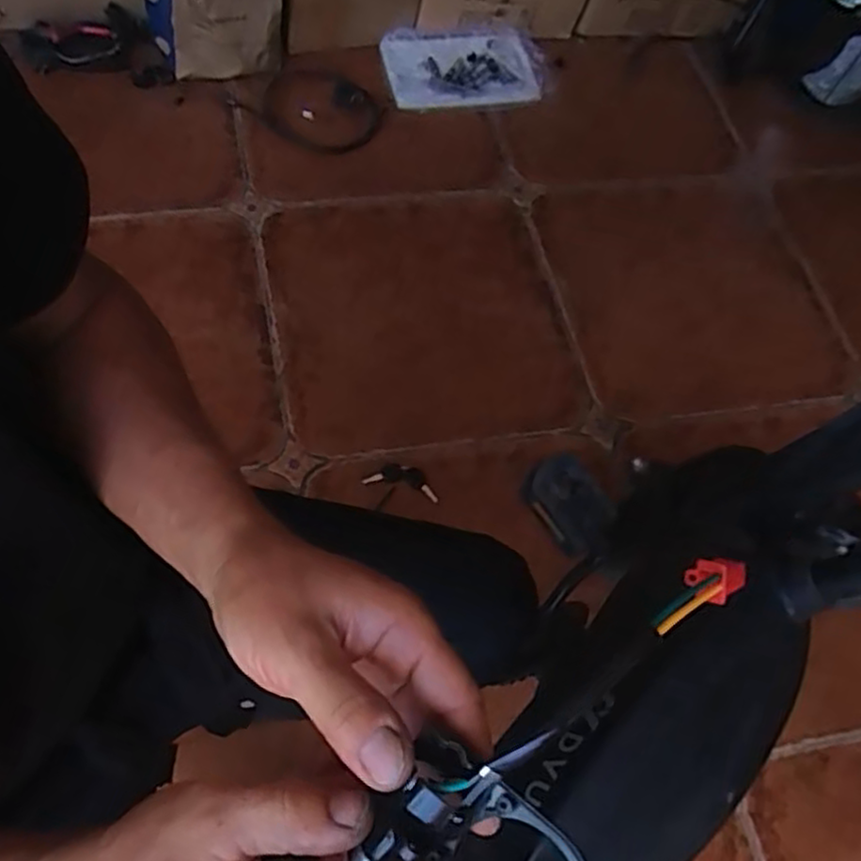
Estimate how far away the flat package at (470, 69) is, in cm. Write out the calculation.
Edges: (384, 71), (539, 68)
True size ≈ 30.6 cm
Apparent size = √((539 - 384)² + (71 - 68)²) = 155 px
Focal length ≈ 700 px
Distance = focal length · true size / apparent size = 700 · 30.6 / 155 = 138.2 cm
